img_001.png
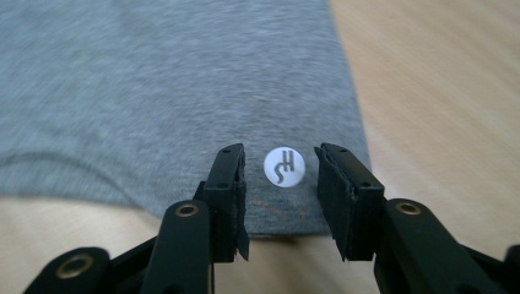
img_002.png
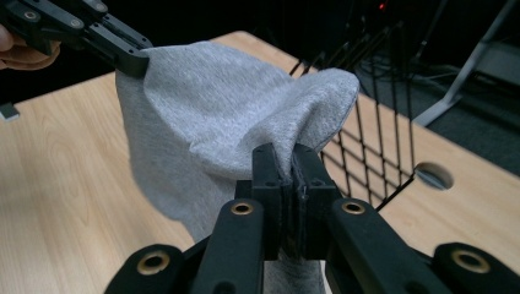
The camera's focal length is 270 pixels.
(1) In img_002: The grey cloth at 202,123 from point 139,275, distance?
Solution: About 15.3 cm.
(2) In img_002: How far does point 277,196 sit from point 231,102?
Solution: About 14.0 cm.
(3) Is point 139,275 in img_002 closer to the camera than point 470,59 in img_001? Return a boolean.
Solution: True
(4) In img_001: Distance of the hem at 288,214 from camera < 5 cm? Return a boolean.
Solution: False
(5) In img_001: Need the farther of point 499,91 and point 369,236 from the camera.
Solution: Point 499,91.
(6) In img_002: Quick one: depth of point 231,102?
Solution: About 20.6 cm.
